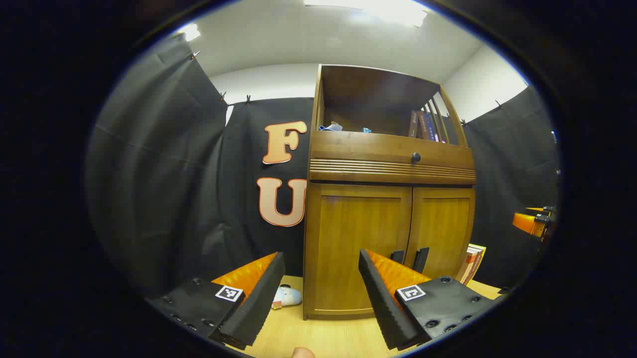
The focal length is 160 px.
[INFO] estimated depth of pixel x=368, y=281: 9.9 cm.
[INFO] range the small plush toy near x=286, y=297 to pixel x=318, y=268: 31.6 cm.
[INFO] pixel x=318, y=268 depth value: 37.2 cm.
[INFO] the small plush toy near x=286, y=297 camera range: 47.5 cm.
